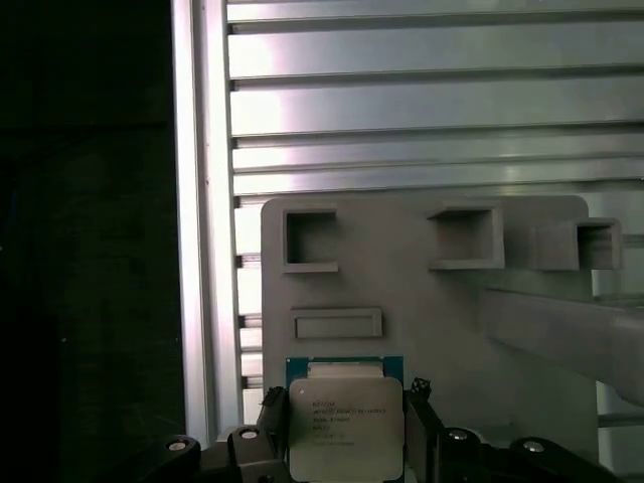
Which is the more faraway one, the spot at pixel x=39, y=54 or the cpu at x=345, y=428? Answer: I'd go with the spot at pixel x=39, y=54.
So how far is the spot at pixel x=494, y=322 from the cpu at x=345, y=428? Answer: Around 14 cm, point to point.
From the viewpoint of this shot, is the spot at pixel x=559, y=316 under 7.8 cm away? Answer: No.
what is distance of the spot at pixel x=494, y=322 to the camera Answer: Around 24 cm.
